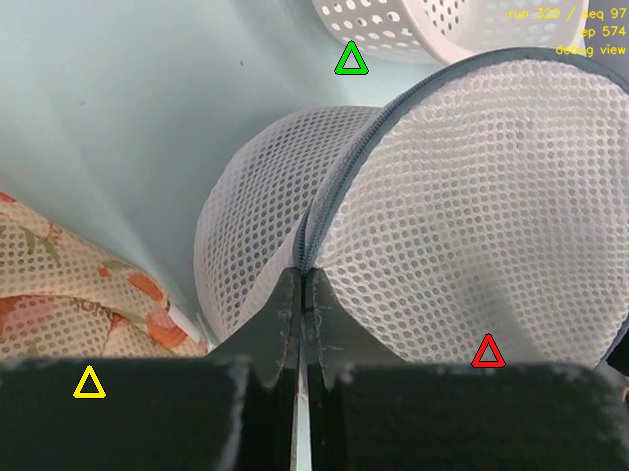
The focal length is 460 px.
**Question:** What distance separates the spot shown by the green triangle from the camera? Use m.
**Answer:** roughly 0.307 m

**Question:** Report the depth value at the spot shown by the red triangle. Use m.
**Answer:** roughly 0.192 m

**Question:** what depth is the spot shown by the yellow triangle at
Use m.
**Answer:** roughly 0.034 m

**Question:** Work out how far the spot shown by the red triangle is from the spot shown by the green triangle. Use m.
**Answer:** roughly 0.208 m

